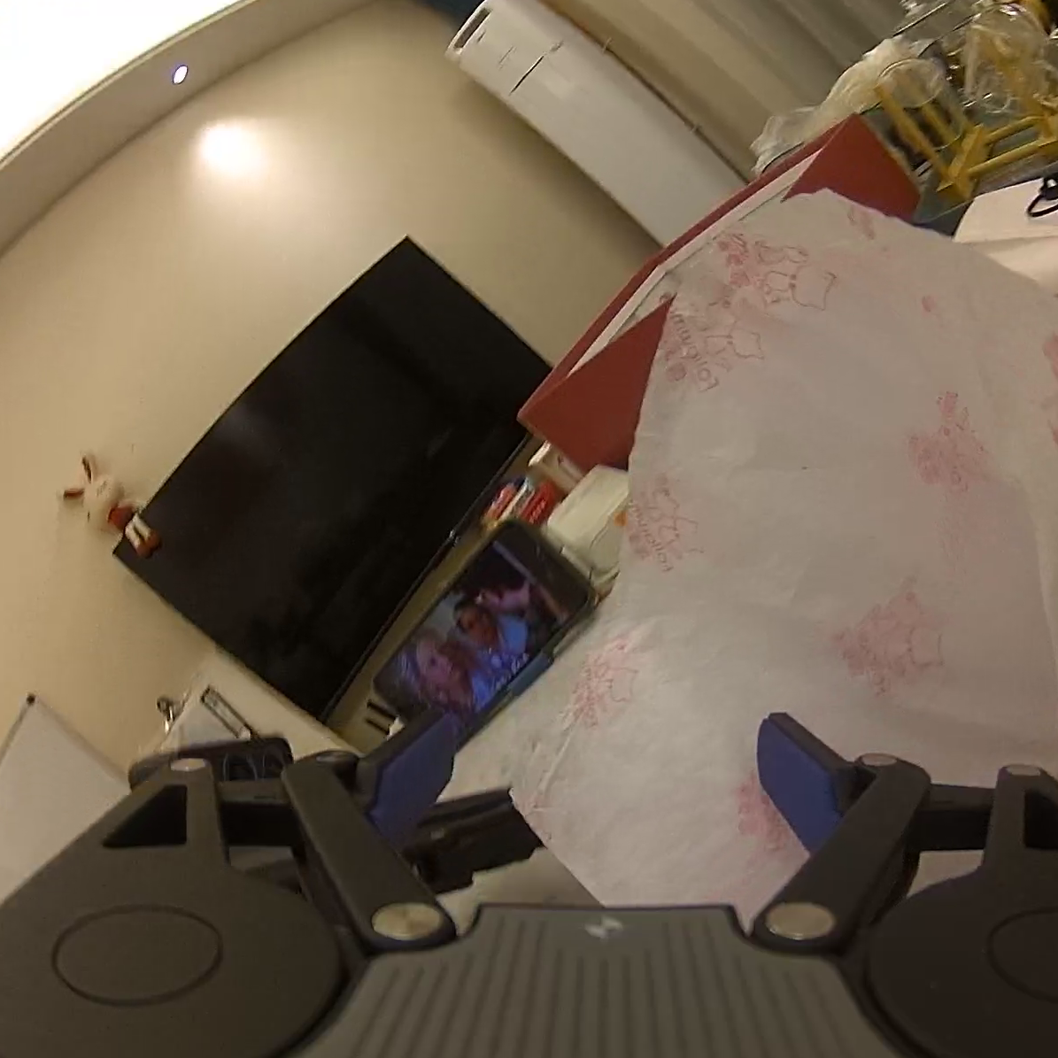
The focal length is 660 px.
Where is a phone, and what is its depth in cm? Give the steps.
Pixel: (518, 598)
Endpoints: (439, 599), (535, 677)
Span in pixels = √((535 − 439)² + (677 − 599)²) = 124 px
True span ≈ 8.1 cm
Depth = focal length × true span / span in pixels = 660 × 8.1 / 124 = 43.1 cm
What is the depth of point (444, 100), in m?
1.863
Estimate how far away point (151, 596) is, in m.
1.398
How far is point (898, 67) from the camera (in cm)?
36.5
